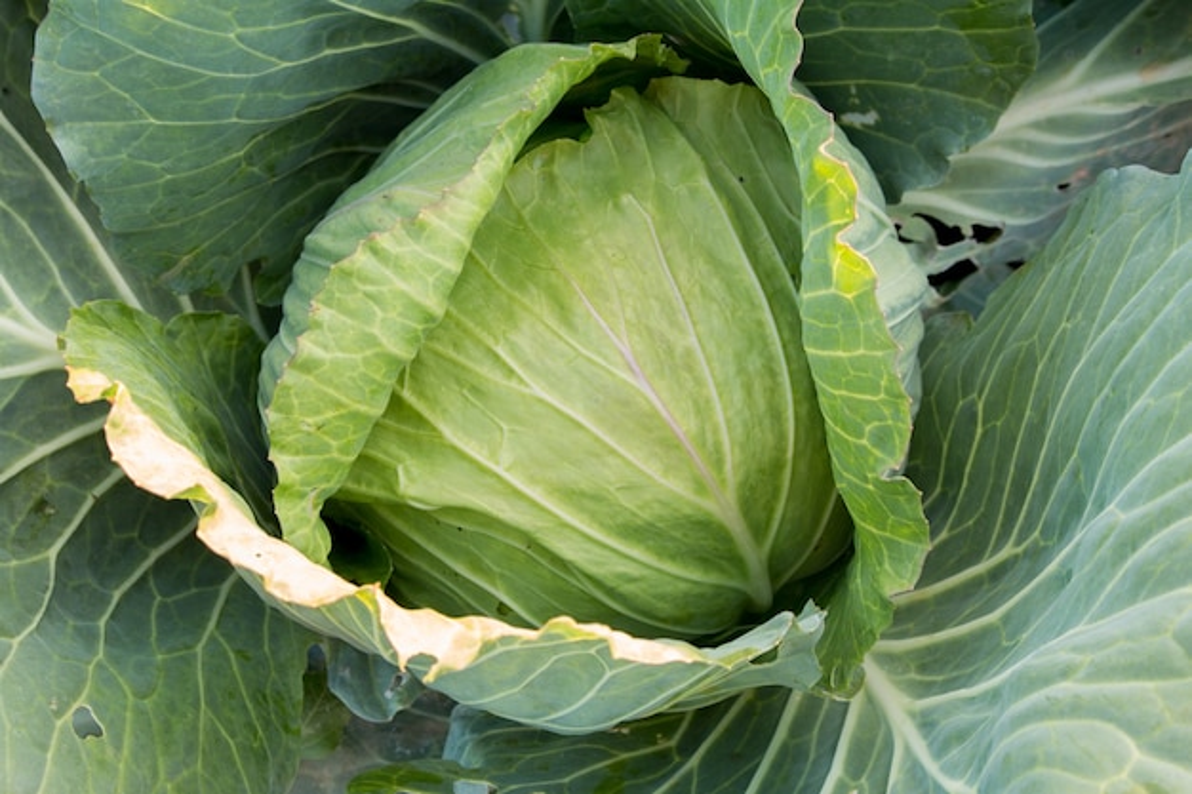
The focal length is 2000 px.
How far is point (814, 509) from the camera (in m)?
0.657
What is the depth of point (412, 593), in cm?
67.1
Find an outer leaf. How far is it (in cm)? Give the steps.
Location: (362, 614)
Opposite edges: (71, 379), (808, 682)
Apparent span = √((808 − 71)² + (682 − 379)²) = 797 px
Actual span ≈ 22.4 cm
Depth = focal length × actual span ÷ apparent span = 2000 × 22.4 ÷ 797 = 56.2 cm
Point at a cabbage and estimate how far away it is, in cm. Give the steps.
Location: (617, 387)
Opposite edges: (530, 623), (728, 86)
Apparent span = √((728 − 530)² + (623 − 86)²) = 572 px
Actual span ≈ 18.1 cm
Depth = focal length × actual span ÷ apparent span = 2000 × 18.1 ÷ 572 = 63.3 cm
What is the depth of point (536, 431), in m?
0.622
